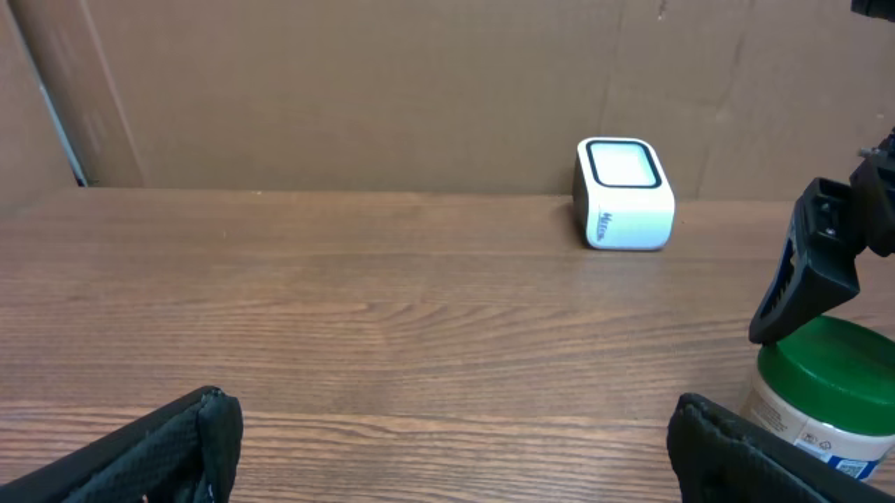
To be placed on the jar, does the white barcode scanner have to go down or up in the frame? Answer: Down.
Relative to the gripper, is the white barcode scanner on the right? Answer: Yep.
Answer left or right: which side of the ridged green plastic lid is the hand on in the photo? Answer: Left.
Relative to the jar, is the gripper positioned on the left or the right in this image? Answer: Left.
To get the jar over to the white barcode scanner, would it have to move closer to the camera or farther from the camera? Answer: Farther.
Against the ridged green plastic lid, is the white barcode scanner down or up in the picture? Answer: Up.
